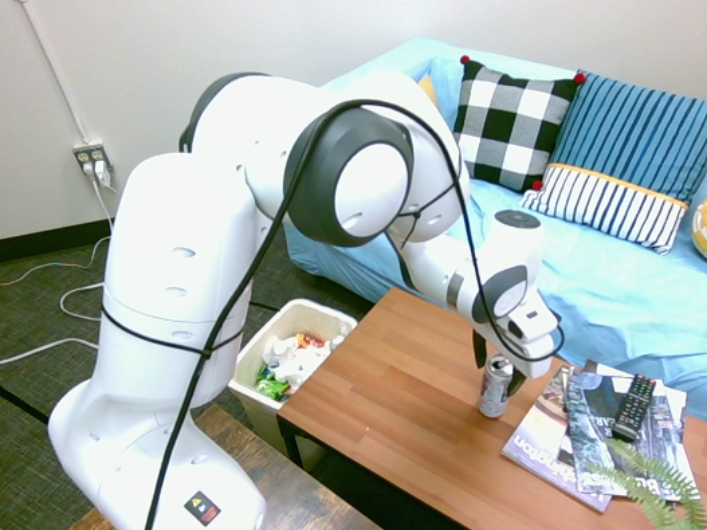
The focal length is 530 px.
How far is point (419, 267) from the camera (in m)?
0.780
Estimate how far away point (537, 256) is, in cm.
77.8
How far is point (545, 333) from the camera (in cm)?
82.0
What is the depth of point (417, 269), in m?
0.781
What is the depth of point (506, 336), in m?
0.886
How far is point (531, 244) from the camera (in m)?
0.757
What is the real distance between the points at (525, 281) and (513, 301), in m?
0.033
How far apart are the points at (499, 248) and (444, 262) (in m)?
0.078
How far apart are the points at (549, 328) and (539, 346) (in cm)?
3.2
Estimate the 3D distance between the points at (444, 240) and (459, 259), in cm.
4.8
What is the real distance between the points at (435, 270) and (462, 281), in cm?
4.7
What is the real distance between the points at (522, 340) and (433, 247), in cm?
20.0
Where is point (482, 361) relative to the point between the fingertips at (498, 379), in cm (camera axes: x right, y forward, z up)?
-2.7, 1.3, 3.2
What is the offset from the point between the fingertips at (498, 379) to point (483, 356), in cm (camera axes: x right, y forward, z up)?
-2.6, 0.5, 4.2
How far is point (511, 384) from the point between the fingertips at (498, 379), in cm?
6.1
